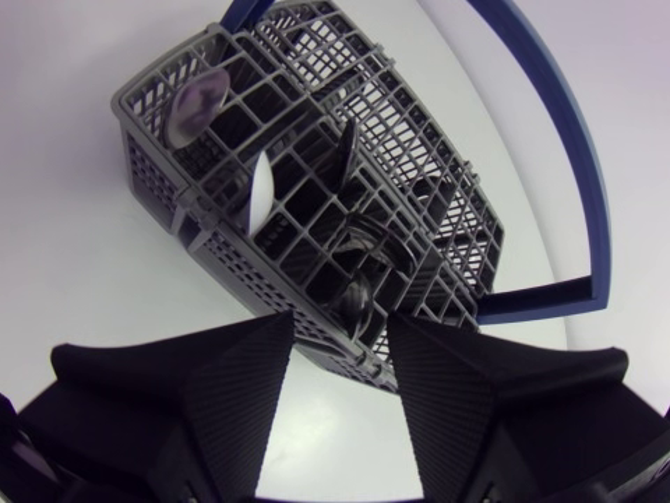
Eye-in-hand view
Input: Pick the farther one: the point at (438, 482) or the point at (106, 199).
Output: the point at (106, 199)
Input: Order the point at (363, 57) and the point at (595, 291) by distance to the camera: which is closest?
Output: the point at (595, 291)
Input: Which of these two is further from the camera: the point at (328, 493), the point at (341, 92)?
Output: the point at (328, 493)
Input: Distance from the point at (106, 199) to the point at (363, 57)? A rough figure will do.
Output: 19 centimeters
